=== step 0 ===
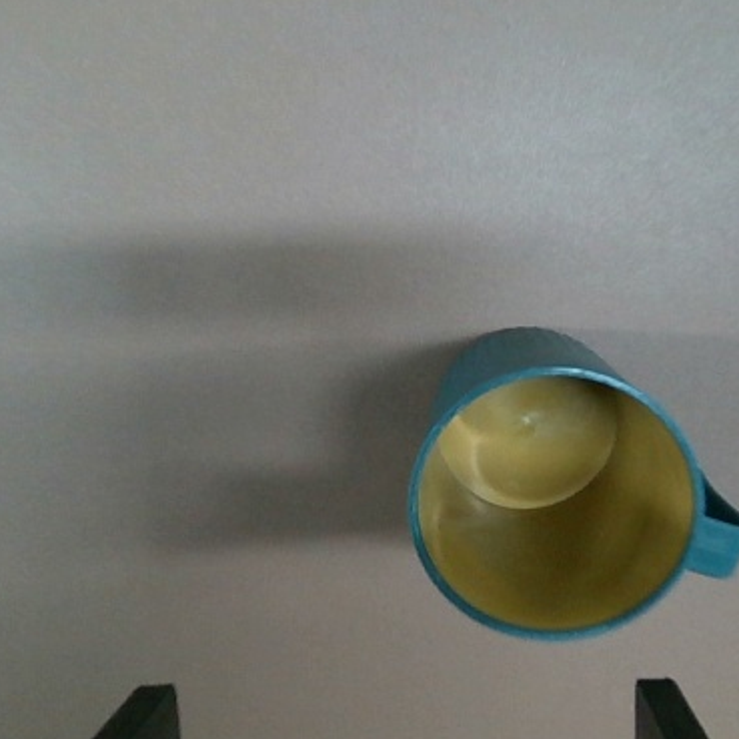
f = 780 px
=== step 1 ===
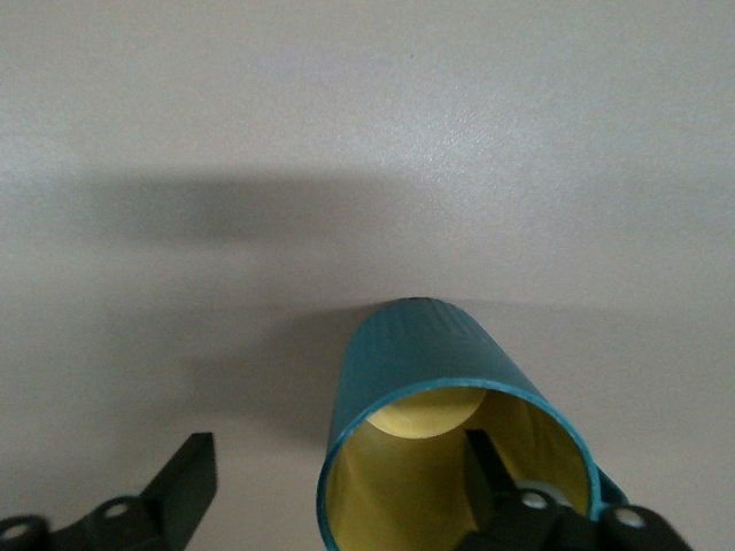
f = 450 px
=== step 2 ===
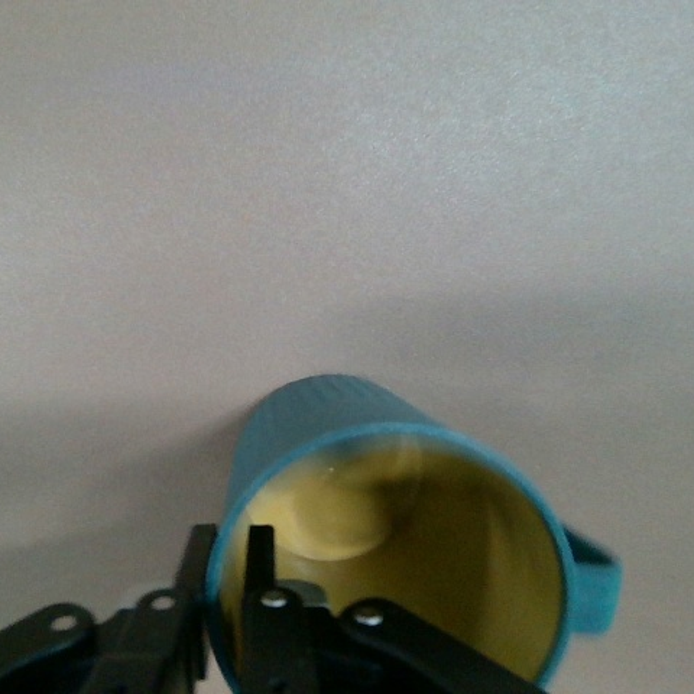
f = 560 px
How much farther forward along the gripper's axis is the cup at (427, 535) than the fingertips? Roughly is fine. 3 centimeters
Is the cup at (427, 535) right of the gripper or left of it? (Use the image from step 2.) right
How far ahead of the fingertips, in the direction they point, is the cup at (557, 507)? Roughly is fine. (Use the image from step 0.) 15 centimeters
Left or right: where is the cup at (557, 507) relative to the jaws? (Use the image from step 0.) right
